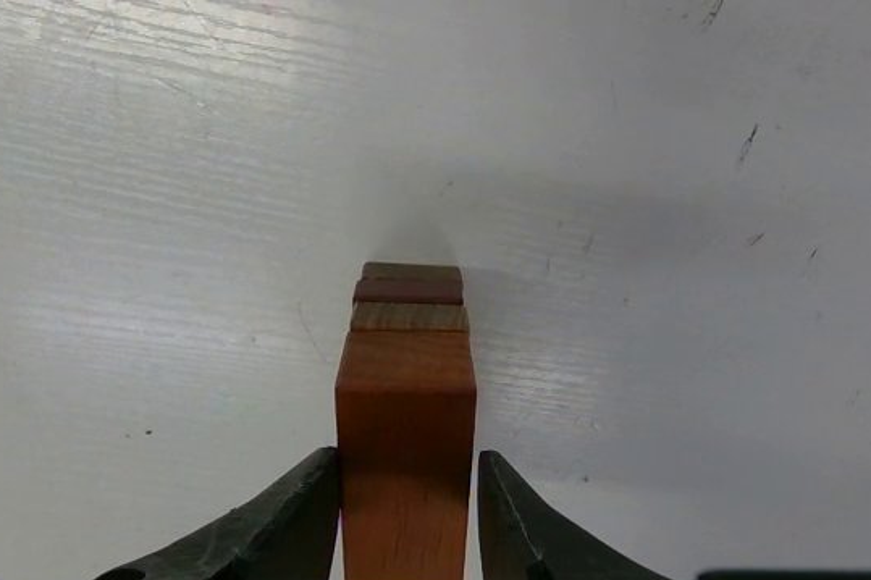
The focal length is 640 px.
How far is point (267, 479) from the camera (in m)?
0.233
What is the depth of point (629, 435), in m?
0.228
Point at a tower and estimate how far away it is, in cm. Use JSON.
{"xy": [411, 299], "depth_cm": 17.0}
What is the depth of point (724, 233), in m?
0.193
